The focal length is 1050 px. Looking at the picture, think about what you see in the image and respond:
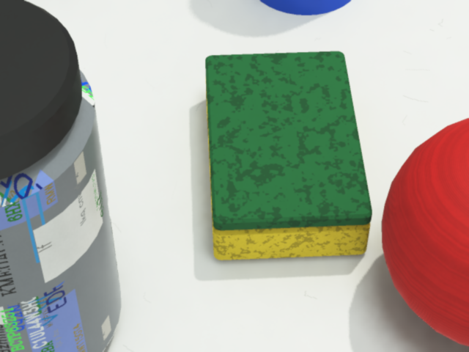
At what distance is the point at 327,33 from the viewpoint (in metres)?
0.47

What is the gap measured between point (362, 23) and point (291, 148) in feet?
0.35

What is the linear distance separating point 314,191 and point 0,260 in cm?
12.9

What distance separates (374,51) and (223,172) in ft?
0.38

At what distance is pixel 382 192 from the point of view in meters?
0.41

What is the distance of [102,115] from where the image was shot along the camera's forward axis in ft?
1.43

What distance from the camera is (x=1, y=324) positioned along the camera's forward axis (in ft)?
1.01

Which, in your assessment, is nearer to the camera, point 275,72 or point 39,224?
point 39,224

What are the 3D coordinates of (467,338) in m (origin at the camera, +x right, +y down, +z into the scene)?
(0.074, 0.052, 0.333)

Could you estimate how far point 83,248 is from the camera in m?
0.31

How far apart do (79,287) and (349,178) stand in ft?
0.37

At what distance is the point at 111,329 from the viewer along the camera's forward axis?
1.159 feet

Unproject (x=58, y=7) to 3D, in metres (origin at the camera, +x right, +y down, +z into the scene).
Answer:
(-0.080, -0.077, 0.480)

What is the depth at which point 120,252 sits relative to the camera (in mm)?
388

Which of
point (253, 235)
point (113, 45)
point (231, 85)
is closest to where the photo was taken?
point (253, 235)

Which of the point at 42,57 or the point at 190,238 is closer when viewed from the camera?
the point at 42,57

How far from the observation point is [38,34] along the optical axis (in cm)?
28.6
